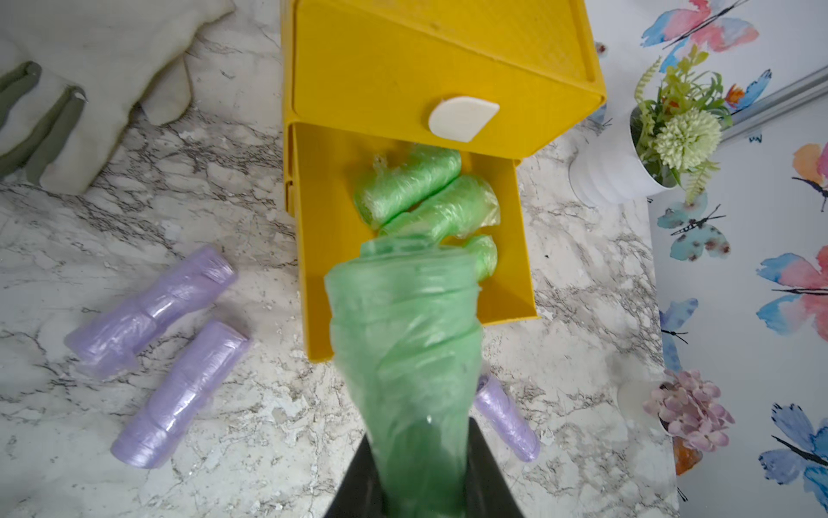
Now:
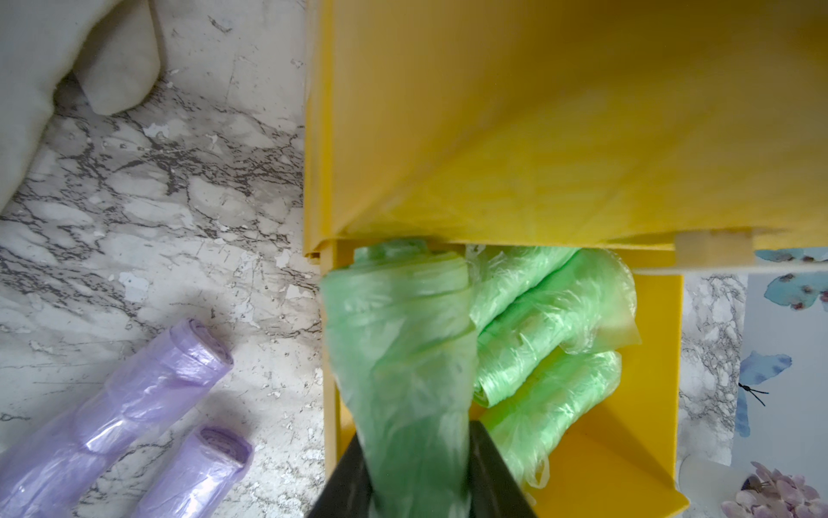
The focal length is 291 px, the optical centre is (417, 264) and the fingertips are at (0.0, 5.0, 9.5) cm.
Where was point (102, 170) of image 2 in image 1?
[153, 158]
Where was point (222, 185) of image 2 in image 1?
[229, 168]
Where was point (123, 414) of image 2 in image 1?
[170, 293]
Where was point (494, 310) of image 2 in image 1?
[401, 203]
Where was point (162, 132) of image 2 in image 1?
[190, 136]
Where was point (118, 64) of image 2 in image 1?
[167, 96]
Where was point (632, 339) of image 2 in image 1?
[493, 219]
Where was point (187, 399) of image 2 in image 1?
[210, 290]
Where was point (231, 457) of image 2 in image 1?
[240, 335]
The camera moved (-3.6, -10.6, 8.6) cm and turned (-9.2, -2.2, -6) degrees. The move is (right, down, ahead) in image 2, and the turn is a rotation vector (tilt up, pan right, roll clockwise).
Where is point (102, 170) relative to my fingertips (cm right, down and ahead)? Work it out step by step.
Match in image 1: (153, 158)
Lens distortion: small
Corrected for the turn = (153, 158) rotated by (9.2, 2.2, 6) degrees = (168, 77)
Disparity in y = 77 - 170 = -93 px
Pixels from centre = 77 - 264 = -187 px
Depth = (focal length * move down - pixels from centre * move ahead) / disparity = (291 * (-10.6) - (-187) * 8.6) / (-93) = (-3084.6 - (-1608.2)) / (-93) = -1476.4 / (-93) = 15.9 cm
Right of the camera ~ -17.3 cm
Down from the camera ~ -4.8 cm
From the fingertips = (right, down, depth) - fingertips = (-17.3, -4.8, 15.9) - (0.0, 5.0, 9.5) = (-17.3, -9.8, 6.4) cm
Would the fingertips close on that exact spot? no
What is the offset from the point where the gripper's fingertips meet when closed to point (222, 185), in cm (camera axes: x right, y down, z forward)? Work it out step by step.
Match in image 1: (229, 168)
Lens distortion: small
Corrected for the turn = (229, 168) rotated by (9.2, 2.2, 6) degrees = (245, 96)
Disparity in y = 96 - 185 = -89 px
Pixels from centre = 96 - 264 = -168 px
Depth = (focal length * move down - pixels from centre * move ahead) / disparity = (291 * (-10.6) - (-168) * 8.6) / (-89) = (-3084.6 - (-1444.8)) / (-89) = -1639.8 / (-89) = 18.4 cm
Right of the camera ~ -12.4 cm
Down from the camera ~ -4.7 cm
From the fingertips = (right, down, depth) - fingertips = (-12.4, -4.7, 18.4) - (0.0, 5.0, 9.5) = (-12.4, -9.7, 8.9) cm
Would the fingertips close on that exact spot? no
